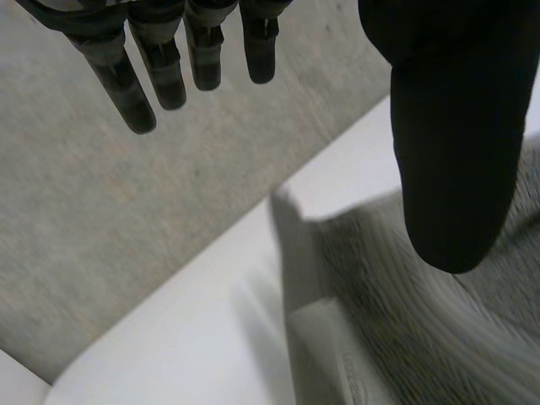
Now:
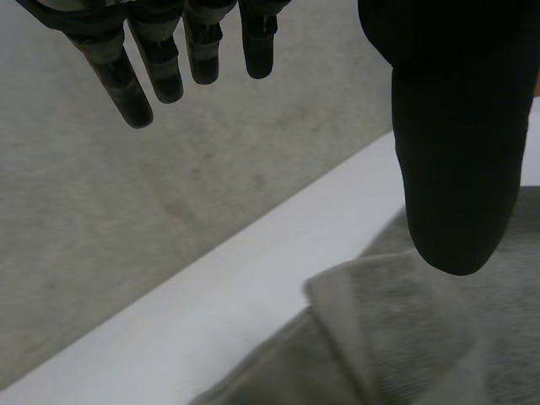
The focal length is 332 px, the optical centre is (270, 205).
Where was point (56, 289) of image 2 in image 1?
[202, 175]
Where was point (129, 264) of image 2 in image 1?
[269, 145]
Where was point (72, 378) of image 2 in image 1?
[246, 253]
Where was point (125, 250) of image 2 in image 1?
[262, 129]
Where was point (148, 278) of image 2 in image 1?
[289, 160]
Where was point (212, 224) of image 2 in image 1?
[350, 93]
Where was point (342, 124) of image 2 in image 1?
out of view
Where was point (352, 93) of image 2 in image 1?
out of view
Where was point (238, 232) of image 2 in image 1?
[380, 101]
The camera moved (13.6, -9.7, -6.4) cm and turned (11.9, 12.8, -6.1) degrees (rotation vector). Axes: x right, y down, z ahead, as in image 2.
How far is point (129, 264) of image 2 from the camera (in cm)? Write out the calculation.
Same point in image 1: (269, 145)
Lens distortion: small
Corrected for the turn = (269, 145) rotated by (-11.9, -12.8, 6.1) degrees = (197, 210)
Shift in x = 197 - 129 = 68 px
Pixels from centre = 197 - 270 = -73 px
Depth = (focal length * move right - pixels from centre * move ahead) / shift = (332 * 13.6 - (-73) * (-6.4)) / 68 = (4515.2 - 467.2) / 68 = 4048 / 68 = 59.5 cm
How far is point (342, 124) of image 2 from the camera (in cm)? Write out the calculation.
Same point in image 1: out of view, so can't triangulate
Depth by eye ~ 83.9 cm
